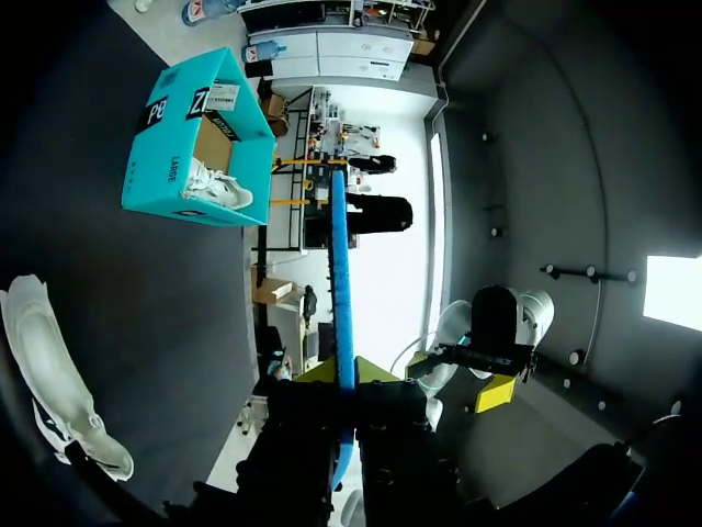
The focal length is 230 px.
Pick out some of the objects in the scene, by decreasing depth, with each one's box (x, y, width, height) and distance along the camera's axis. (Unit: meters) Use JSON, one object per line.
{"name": "brown cardboard box", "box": [251, 267, 46, 37], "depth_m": 2.528}
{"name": "brown cardboard box", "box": [261, 94, 25, 27], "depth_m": 2.444}
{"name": "brown cardboard box", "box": [193, 115, 41, 58], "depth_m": 0.493}
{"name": "white shoe", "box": [183, 157, 70, 53], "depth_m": 0.397}

